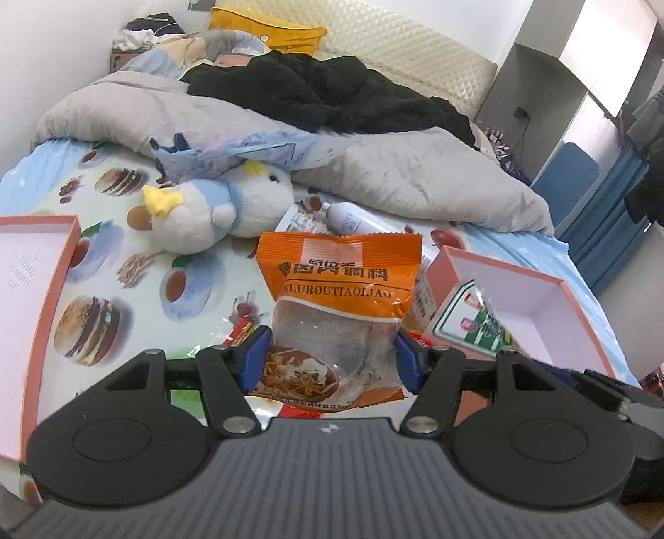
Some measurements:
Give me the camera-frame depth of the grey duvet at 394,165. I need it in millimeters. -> About 703 millimeters from the camera.
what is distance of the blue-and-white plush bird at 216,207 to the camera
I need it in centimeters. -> That's 37.7 centimeters.
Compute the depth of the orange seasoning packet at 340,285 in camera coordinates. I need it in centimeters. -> About 14.7 centimeters.
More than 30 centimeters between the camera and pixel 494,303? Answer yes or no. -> Yes.
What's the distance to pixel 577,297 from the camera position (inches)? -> It's about 29.2 inches away.
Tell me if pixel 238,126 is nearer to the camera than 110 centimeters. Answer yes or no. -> Yes.
